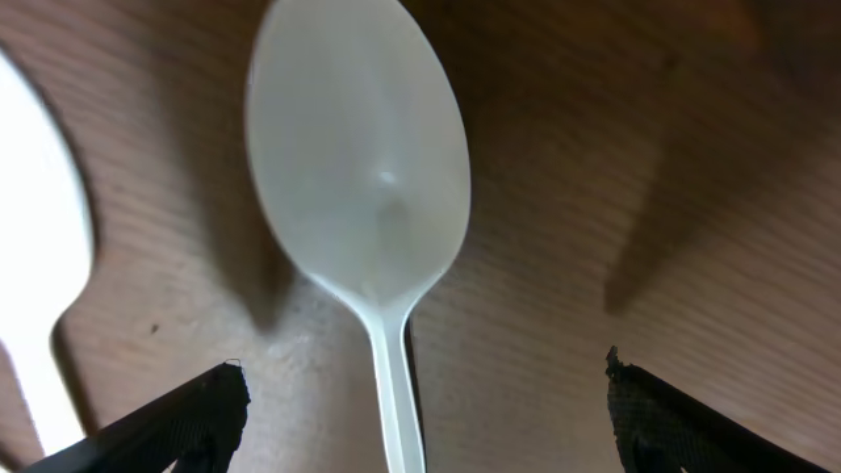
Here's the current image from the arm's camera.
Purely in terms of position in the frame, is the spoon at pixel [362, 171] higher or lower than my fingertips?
higher
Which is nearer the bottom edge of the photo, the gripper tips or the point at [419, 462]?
the point at [419, 462]
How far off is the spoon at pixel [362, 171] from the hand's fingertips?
1.9 in
